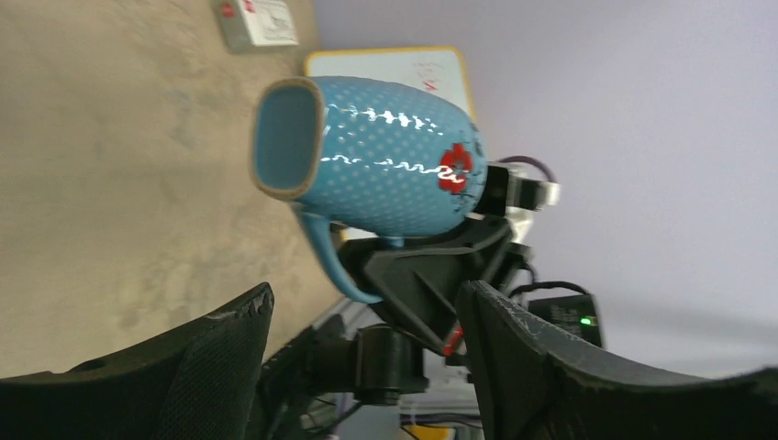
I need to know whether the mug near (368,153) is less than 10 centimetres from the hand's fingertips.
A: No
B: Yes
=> B: Yes
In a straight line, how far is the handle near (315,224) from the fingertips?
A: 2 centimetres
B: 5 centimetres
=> B: 5 centimetres
